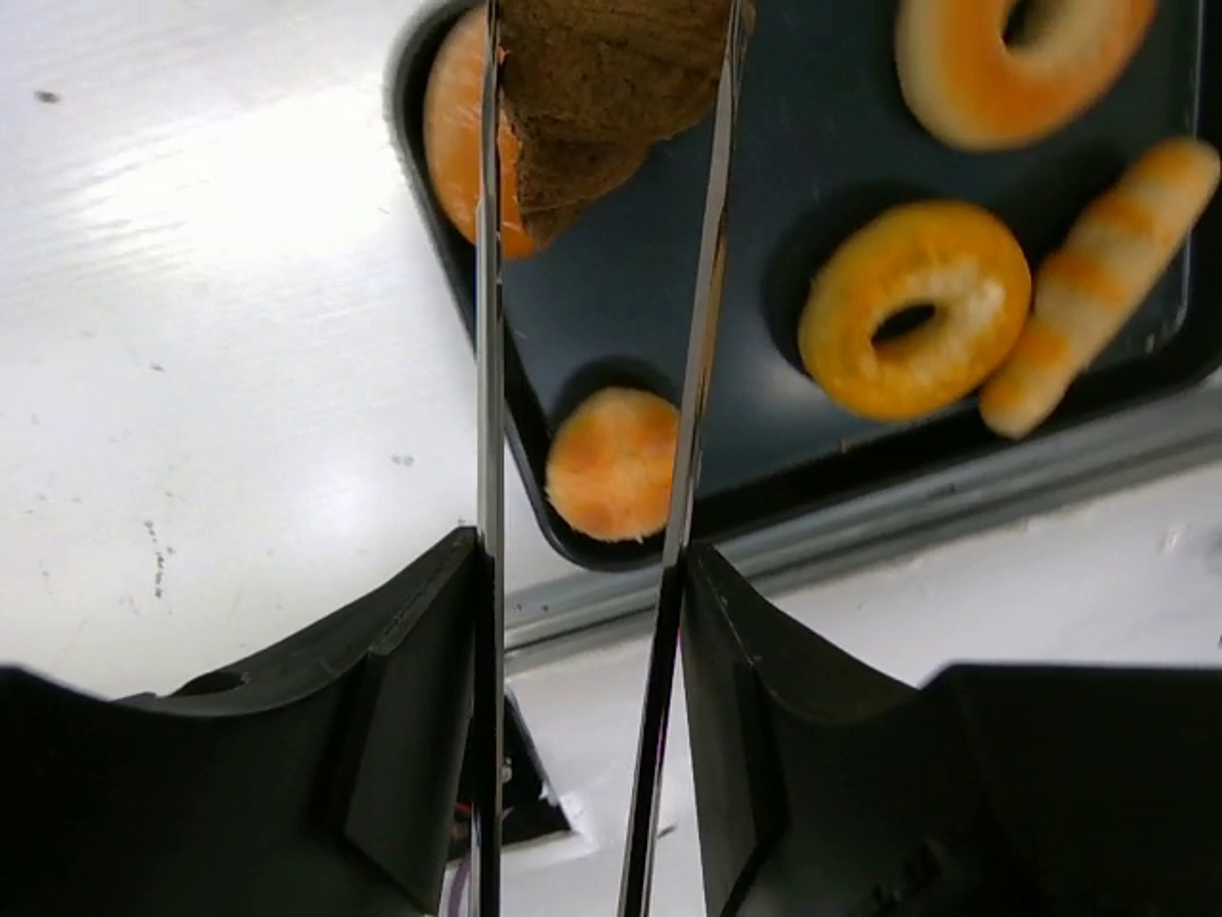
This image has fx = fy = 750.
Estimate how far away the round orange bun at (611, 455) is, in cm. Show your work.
Actual size ~ 6.6 cm
Edges: (600, 539), (620, 389)
Apparent size = sqrt((620 - 600)**2 + (539 - 389)**2) = 151 px
Depth = focal length * actual size / apparent size = 750 * 6.6 / 151 = 32.8 cm
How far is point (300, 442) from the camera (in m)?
0.328
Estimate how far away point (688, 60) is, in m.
0.179
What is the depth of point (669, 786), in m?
0.435
